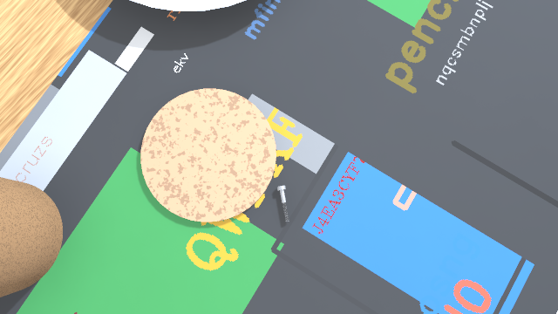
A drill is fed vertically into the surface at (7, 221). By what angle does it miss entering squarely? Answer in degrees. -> 87 deg
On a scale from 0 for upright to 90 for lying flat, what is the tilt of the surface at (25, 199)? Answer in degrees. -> 3 deg
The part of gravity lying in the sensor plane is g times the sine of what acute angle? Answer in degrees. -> 9 deg
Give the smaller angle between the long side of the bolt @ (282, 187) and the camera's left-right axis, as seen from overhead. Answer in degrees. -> 80 deg
